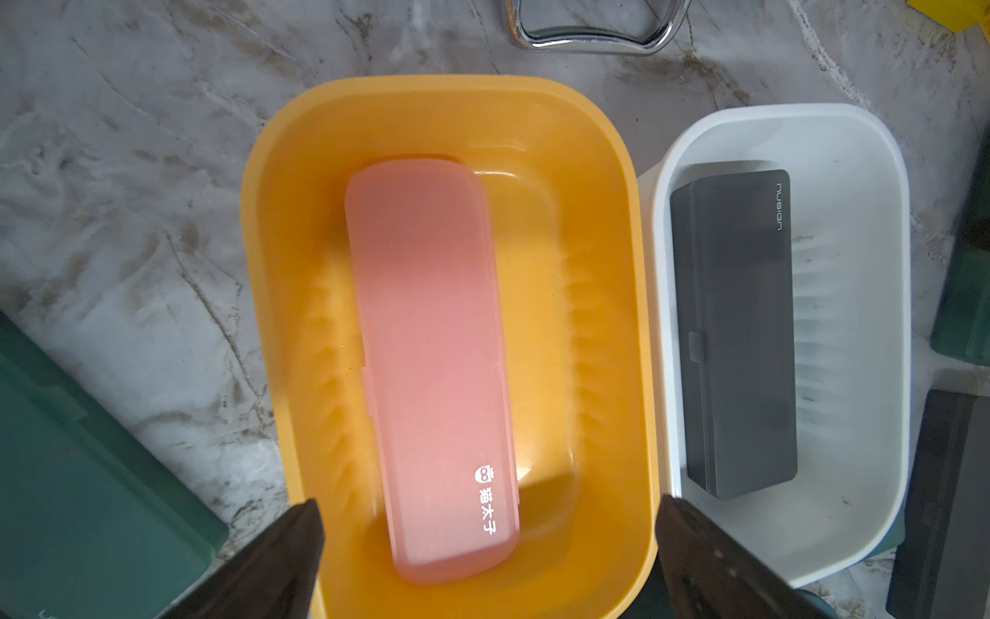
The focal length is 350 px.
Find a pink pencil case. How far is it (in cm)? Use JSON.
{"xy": [434, 364], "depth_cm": 18.4}
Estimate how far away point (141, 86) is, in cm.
17.0
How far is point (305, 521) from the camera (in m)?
0.087
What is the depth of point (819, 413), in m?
0.242
